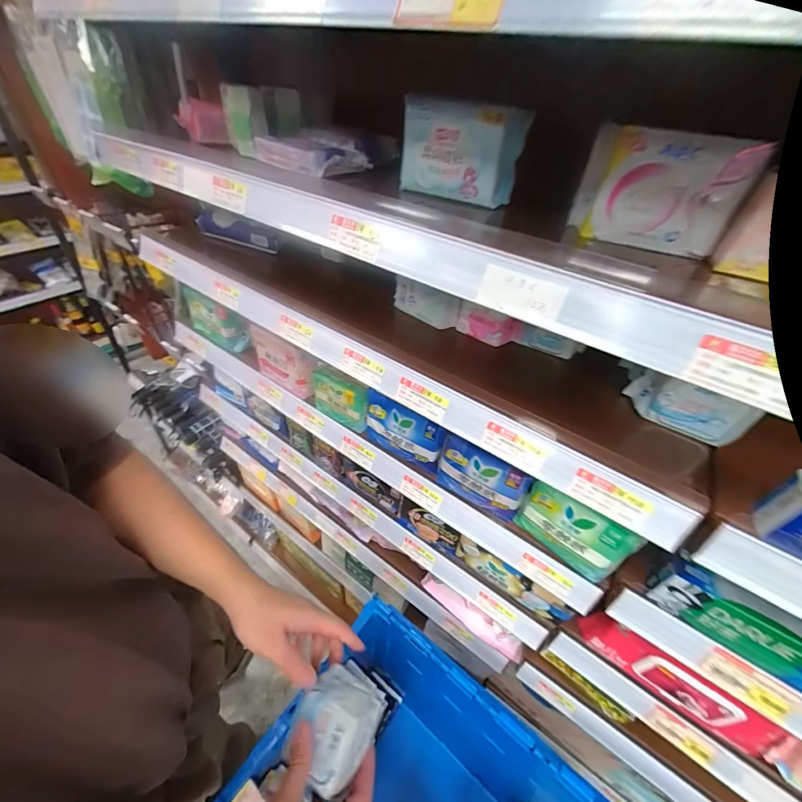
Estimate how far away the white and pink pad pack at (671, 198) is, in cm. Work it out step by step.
Opposite edges: (568, 225), (773, 144)
True size ≈ 18.8 cm
Apparent size = √((773 - 568)² + (225 - 144)²) = 220 px
Focal length ≈ 350 px
Distance = focal length · true size / apparent size = 350 · 18.8 / 220 = 29.9 cm
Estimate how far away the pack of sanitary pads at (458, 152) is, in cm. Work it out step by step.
Opposite edges: (403, 127), (525, 144)
True size ≈ 12.8 cm
Apparent size = √((525 - 403)² + (144 - 127)²) = 123 px
Distance = focal length · true size / apparent size = 350 · 12.8 / 123 = 36.4 cm
